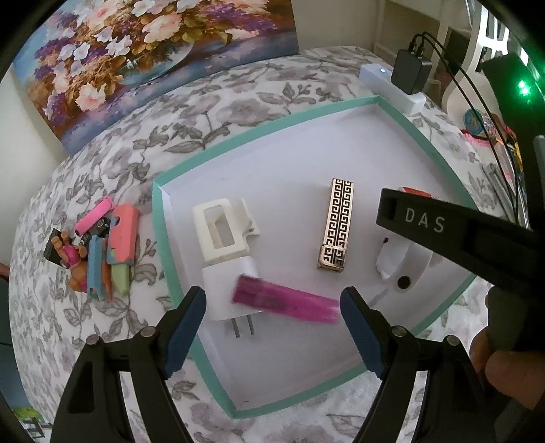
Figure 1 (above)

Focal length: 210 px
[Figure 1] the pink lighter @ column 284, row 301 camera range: 0.139 m
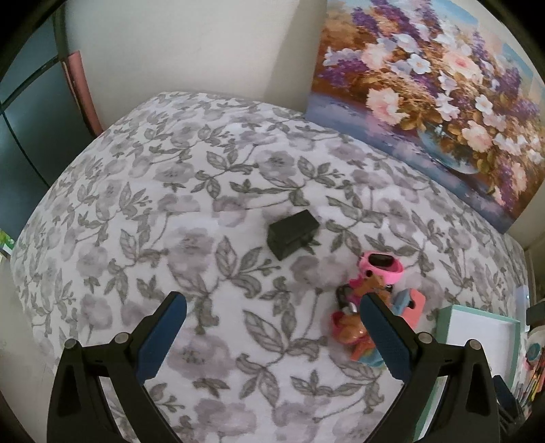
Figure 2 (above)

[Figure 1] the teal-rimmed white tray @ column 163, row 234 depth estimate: 0.171 m
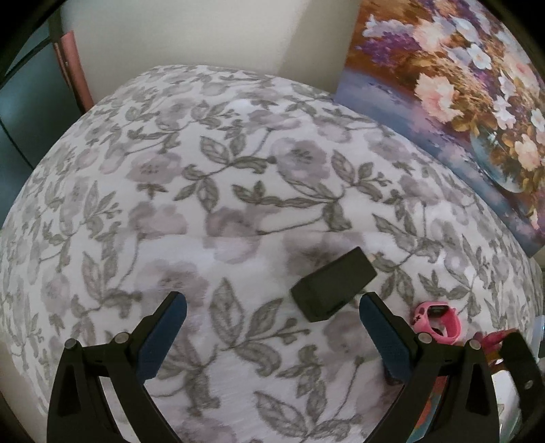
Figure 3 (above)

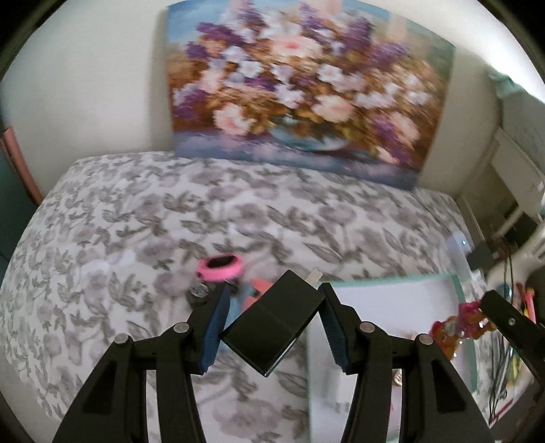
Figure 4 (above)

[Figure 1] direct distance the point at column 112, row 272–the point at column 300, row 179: 0.224 m
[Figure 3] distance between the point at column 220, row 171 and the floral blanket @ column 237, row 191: 0.033 m
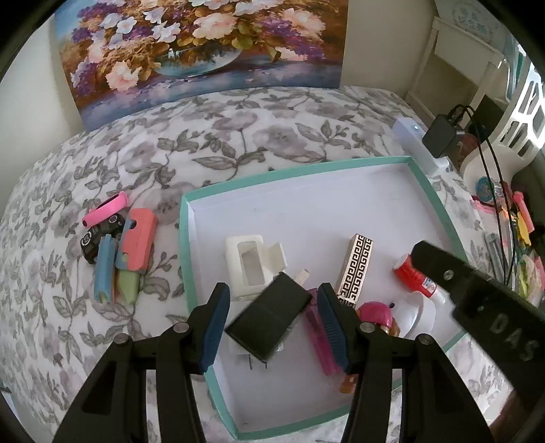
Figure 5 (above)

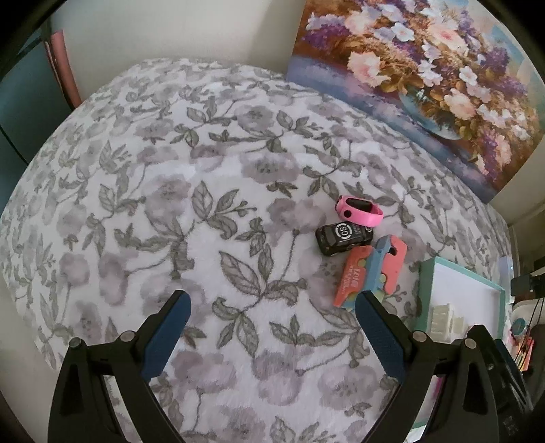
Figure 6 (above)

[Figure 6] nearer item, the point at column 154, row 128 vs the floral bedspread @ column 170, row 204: The floral bedspread @ column 170, row 204
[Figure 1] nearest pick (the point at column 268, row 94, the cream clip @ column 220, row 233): The cream clip @ column 220, row 233
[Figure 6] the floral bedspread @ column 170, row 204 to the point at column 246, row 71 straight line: 0.360 m
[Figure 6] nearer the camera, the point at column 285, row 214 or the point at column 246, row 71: The point at column 285, row 214
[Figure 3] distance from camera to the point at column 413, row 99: 0.209 m
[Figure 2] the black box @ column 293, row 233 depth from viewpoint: 0.218 m
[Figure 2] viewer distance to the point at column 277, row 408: 0.158 m
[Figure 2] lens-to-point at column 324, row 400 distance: 0.163 m
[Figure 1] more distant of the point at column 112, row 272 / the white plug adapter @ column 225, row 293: The point at column 112, row 272
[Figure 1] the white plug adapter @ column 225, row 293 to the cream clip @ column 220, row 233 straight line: 0.047 m
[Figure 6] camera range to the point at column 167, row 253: 0.203 m
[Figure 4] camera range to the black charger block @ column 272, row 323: 0.090 m
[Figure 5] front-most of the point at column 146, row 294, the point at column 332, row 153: The point at column 146, row 294
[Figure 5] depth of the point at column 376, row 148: 0.267 m
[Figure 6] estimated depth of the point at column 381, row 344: 0.076 m
